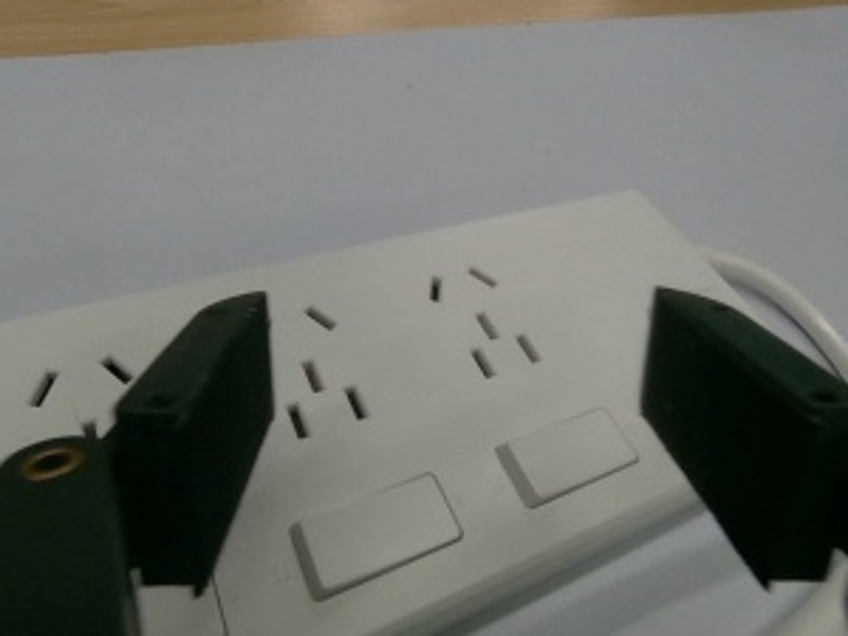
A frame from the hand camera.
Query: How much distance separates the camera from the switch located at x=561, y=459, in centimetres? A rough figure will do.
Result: 13
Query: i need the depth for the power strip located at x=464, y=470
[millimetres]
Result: 123
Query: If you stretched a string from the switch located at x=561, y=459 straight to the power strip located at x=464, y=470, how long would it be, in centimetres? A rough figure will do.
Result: 2
